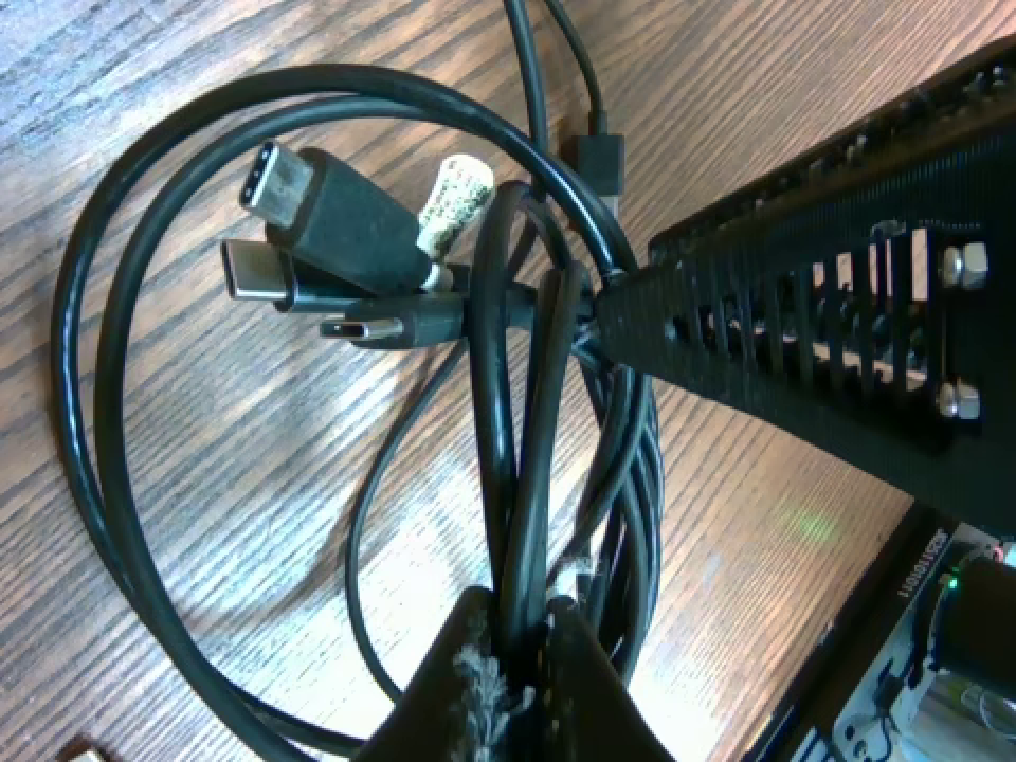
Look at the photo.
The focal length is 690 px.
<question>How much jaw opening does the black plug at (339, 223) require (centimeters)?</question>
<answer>I'd estimate 1.9 centimeters.</answer>
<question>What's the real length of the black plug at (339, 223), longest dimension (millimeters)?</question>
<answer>Roughly 43 millimeters at its longest.</answer>
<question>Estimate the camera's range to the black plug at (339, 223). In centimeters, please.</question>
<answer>Close to 12.8 centimeters.</answer>
